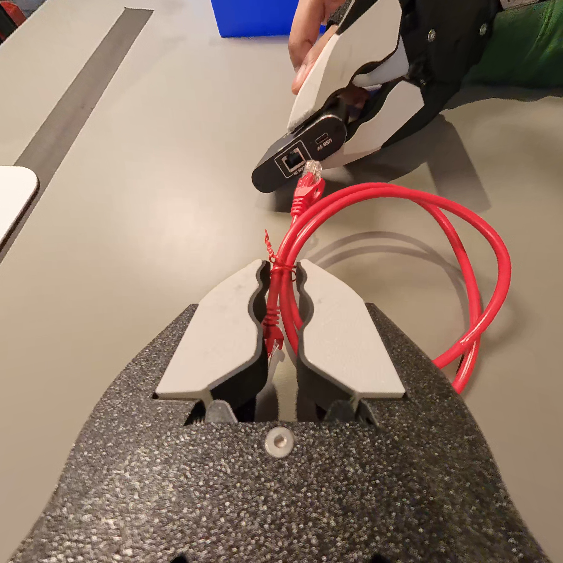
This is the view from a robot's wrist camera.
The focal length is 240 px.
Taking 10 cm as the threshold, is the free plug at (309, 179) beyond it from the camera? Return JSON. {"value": true}
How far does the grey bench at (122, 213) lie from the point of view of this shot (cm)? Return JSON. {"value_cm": 20.7}
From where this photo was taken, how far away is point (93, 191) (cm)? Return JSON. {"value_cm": 21.8}
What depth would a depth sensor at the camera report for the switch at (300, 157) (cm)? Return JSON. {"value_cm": 16.4}
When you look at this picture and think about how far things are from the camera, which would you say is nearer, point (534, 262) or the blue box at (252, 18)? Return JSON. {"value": "point (534, 262)"}
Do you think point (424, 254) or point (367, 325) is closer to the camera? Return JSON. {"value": "point (367, 325)"}
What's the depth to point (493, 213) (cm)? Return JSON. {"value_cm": 19.7}
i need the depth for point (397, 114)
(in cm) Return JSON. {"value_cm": 17.3}
